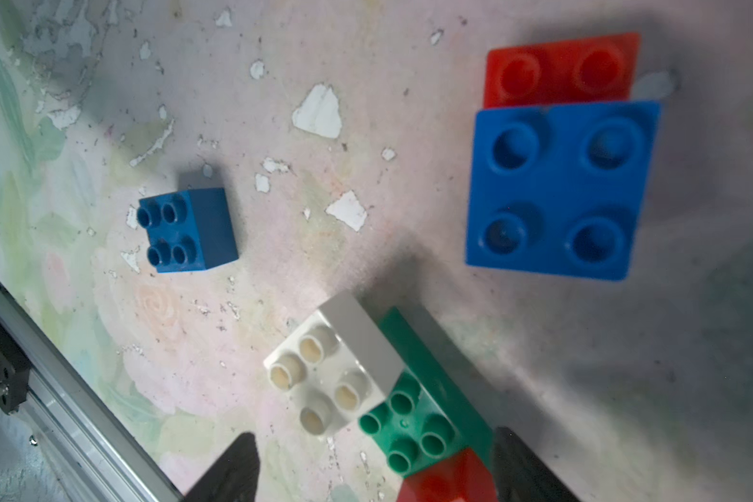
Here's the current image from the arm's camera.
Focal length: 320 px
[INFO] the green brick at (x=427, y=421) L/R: Right.
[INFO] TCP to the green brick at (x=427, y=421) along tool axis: 1.5 centimetres.
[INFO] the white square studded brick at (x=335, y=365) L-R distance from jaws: Left: 1.1 centimetres.
